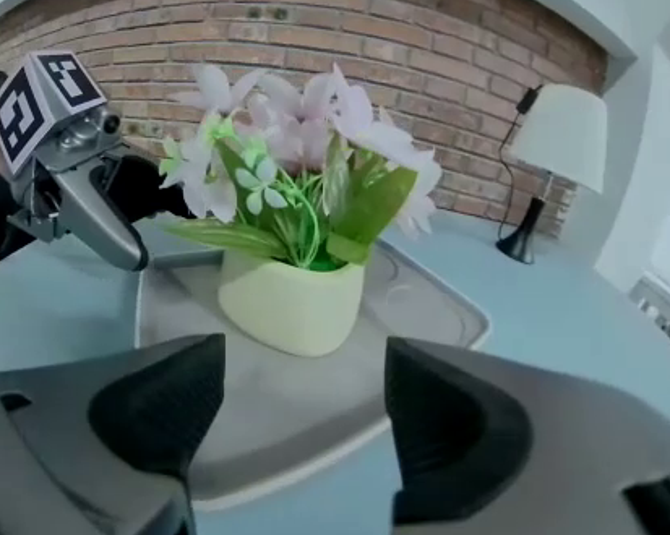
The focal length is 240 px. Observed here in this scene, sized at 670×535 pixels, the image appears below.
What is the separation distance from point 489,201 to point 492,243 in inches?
8.43

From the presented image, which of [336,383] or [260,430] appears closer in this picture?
[260,430]

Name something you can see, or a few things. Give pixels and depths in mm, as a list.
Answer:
- pot (291,300): 172 mm

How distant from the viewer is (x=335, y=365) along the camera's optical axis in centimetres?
19.7

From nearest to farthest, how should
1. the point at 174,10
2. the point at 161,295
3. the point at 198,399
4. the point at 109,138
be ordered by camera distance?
1. the point at 198,399
2. the point at 109,138
3. the point at 161,295
4. the point at 174,10

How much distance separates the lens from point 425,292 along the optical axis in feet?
0.955

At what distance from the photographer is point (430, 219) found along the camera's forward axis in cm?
57.5

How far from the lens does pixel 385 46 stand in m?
0.439

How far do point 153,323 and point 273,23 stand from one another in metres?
0.679

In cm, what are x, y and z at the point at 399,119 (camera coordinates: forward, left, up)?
(54.2, -17.5, 36.9)

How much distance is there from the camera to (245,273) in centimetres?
17.8

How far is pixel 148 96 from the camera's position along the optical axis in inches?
18.78

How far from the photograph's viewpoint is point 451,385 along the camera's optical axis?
0.193 ft

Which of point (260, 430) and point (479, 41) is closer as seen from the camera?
point (260, 430)

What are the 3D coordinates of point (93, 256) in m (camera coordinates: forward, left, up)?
(0.223, 0.296, -0.003)

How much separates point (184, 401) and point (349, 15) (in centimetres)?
72.1

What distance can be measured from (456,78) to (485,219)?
0.418 metres

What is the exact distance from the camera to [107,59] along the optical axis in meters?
0.390
